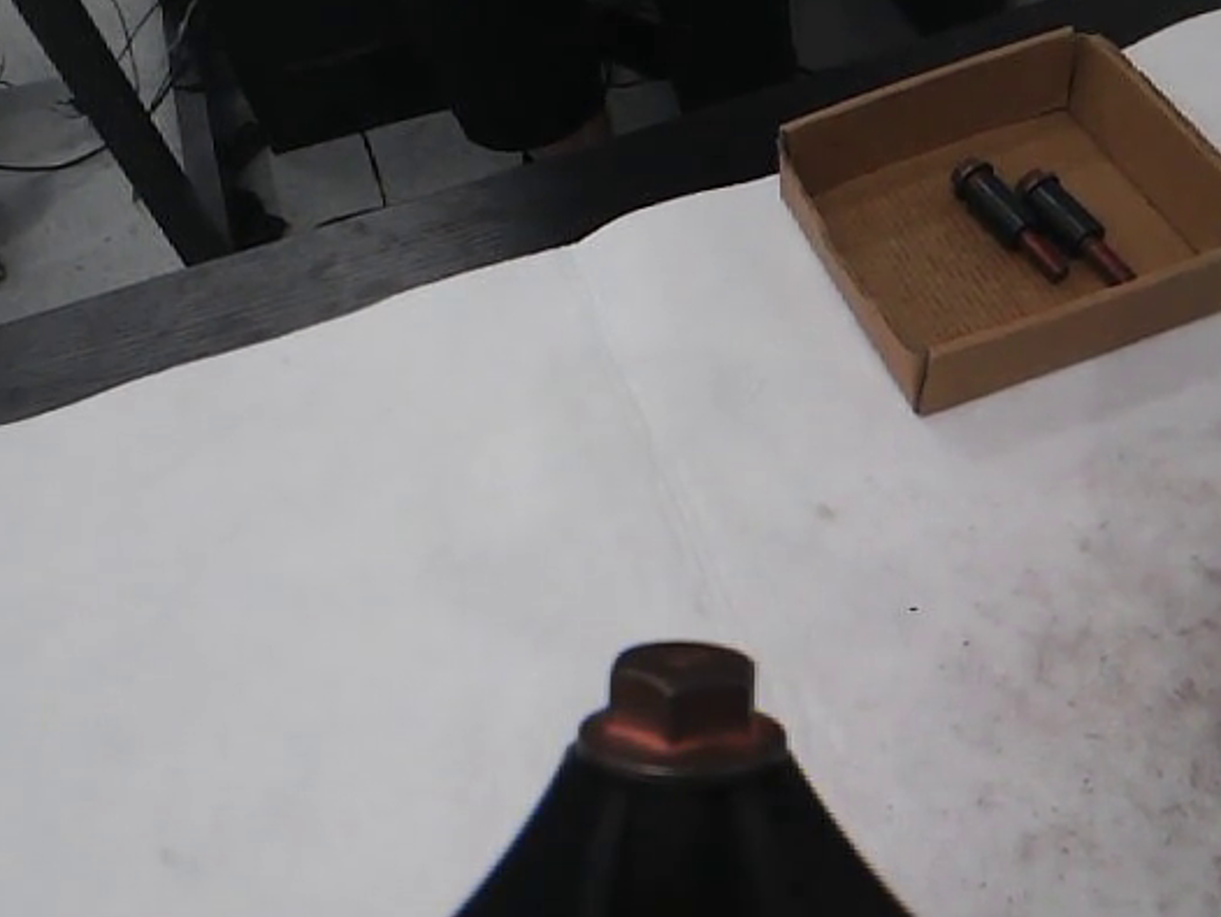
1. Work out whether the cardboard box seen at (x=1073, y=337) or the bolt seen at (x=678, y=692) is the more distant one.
The cardboard box.
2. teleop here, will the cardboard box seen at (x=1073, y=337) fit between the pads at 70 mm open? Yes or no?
No.
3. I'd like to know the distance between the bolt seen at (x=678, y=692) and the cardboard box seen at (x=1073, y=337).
40.3 cm.
